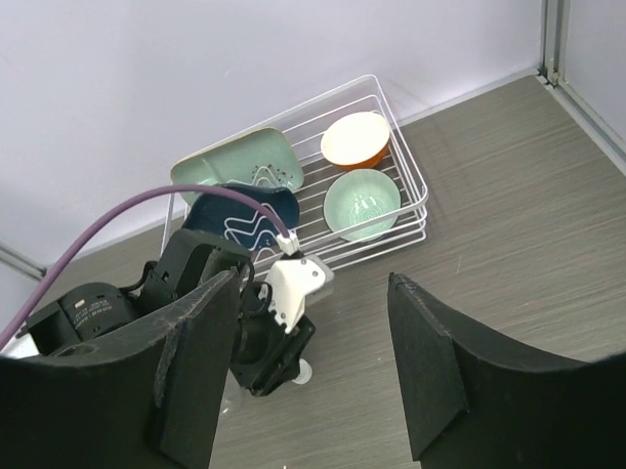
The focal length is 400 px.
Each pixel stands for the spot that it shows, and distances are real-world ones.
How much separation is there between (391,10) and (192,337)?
65.3 centimetres

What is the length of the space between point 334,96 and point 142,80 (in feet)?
1.049

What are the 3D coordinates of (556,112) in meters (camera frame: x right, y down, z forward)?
(0.382, -0.192, 0.618)

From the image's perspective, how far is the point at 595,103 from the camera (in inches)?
23.52

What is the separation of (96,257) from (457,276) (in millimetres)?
761

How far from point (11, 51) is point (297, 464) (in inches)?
28.09

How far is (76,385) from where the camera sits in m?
0.050

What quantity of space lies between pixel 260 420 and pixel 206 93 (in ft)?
1.717

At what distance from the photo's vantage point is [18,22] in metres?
0.577

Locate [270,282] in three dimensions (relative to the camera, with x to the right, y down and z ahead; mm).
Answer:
(-43, 49, 415)

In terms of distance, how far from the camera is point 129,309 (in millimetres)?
299

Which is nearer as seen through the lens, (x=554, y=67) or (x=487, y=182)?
(x=487, y=182)

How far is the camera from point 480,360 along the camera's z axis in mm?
69

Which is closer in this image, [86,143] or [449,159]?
[449,159]

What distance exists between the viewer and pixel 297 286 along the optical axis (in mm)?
391

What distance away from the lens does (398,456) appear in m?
0.438

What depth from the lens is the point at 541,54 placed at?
2.254 ft

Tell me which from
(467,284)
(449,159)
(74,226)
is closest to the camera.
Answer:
(467,284)

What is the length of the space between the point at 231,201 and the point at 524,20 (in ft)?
1.825

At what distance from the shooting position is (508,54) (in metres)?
0.686

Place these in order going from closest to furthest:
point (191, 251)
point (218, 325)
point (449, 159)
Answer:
point (218, 325), point (191, 251), point (449, 159)

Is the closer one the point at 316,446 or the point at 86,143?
the point at 316,446

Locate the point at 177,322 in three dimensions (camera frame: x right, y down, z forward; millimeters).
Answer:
(-32, 21, 96)
